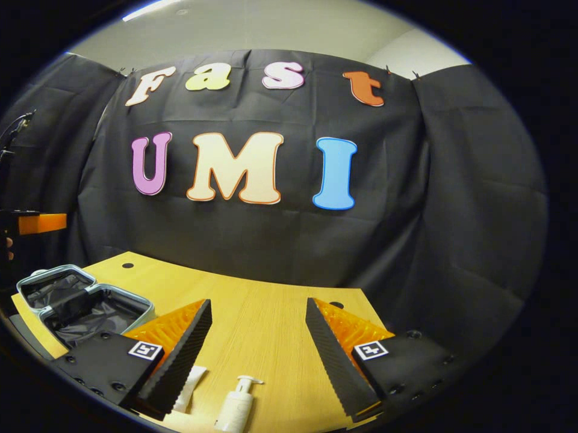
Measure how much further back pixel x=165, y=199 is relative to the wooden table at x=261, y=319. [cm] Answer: 22.1 cm
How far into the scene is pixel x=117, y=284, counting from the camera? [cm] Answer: 44.4 cm
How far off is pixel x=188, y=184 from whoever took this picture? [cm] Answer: 71.4 cm
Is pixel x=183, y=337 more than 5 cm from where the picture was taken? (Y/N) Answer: Y
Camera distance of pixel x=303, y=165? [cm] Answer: 72.8 cm
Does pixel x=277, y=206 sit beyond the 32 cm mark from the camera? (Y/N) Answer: Y
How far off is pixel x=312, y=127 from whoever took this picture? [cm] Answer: 72.1 cm
